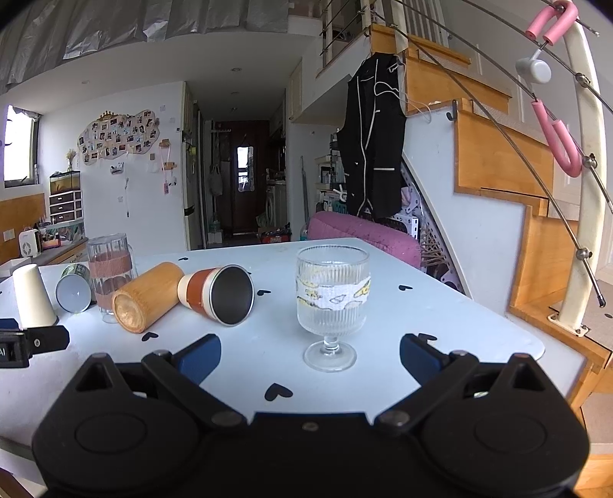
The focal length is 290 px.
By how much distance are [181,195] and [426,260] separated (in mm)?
2252

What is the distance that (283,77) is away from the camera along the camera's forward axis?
89.66 inches

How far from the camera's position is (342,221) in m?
1.115

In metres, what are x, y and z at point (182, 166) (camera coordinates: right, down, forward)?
(-1.185, -0.905, 2.290)

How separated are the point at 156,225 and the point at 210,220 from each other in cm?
170.2

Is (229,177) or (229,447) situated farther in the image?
(229,177)

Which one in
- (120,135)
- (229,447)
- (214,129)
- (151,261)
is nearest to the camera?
(229,447)

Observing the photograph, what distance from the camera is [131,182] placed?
2173 millimetres

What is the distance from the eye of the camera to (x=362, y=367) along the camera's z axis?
291 mm

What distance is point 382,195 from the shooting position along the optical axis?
3.122 ft

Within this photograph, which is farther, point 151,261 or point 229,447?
point 151,261

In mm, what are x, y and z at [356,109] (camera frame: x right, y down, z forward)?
(179, -654, 1054)

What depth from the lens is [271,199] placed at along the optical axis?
12.654 feet

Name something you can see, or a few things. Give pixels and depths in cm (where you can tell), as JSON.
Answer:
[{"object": "sleeved cup", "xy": [215, 293], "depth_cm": 34.7}, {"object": "stemmed ribbed glass", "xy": [331, 302]}, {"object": "wooden cup", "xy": [147, 294], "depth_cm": 33.7}]

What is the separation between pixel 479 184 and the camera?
2.141ft

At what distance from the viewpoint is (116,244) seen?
1.138 ft

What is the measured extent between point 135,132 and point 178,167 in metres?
0.592

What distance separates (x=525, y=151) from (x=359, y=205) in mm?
688
